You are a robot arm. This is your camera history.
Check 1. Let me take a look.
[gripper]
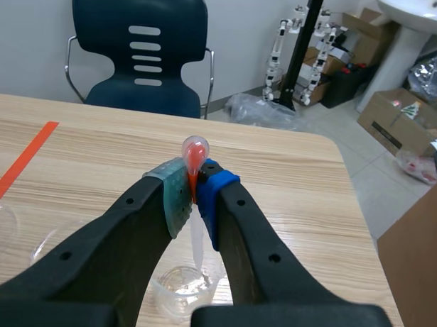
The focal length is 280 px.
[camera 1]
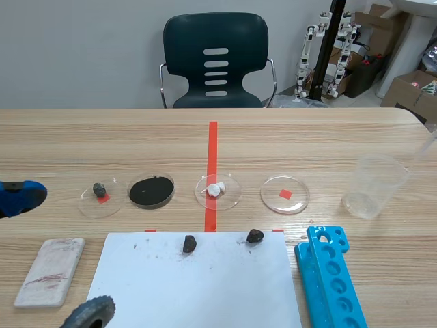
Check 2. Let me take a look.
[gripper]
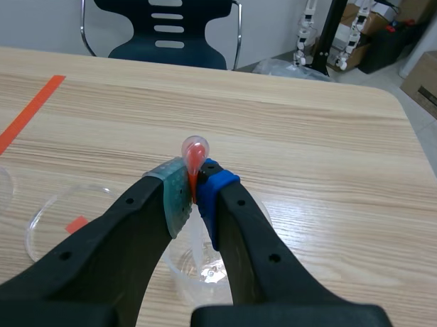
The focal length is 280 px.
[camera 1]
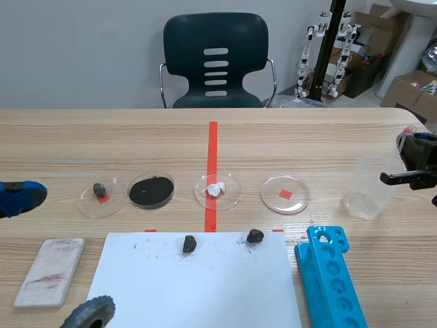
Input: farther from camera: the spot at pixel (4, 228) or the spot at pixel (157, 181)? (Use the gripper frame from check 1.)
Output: The spot at pixel (4, 228).
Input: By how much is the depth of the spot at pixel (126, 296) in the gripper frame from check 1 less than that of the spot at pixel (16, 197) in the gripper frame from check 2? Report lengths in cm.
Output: 21.3cm.
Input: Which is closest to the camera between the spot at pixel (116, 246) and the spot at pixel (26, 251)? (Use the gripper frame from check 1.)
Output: The spot at pixel (116, 246).
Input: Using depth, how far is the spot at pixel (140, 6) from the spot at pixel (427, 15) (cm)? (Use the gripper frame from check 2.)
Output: About 174.4cm.
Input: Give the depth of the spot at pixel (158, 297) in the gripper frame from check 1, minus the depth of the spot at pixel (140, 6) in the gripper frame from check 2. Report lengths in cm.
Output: -63.6cm.
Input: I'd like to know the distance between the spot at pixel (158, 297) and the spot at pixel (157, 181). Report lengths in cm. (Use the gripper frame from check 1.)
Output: About 21.7cm.
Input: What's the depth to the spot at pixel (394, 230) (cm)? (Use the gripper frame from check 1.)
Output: About 88.7cm.
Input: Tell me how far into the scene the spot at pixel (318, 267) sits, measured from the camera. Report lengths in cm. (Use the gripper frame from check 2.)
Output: About 26.1cm.
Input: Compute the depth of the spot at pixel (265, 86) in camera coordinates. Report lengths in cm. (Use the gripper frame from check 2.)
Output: About 43.6cm.
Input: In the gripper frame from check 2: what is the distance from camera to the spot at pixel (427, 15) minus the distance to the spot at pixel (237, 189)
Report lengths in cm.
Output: About 156.2cm.
